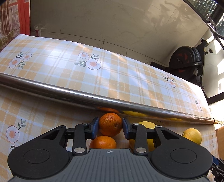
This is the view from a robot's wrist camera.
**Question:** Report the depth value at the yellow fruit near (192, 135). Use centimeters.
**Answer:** It's 17.0 cm away.

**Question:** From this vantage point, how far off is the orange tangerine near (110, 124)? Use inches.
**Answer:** About 5.3 in from the camera.

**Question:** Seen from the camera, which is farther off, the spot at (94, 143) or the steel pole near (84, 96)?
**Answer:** The steel pole near (84, 96), it's more distant.

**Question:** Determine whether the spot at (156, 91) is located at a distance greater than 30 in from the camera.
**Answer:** no

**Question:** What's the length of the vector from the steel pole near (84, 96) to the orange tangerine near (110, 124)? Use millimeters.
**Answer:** It's about 62 mm.

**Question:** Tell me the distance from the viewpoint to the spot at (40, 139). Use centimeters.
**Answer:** Around 6.2 cm.

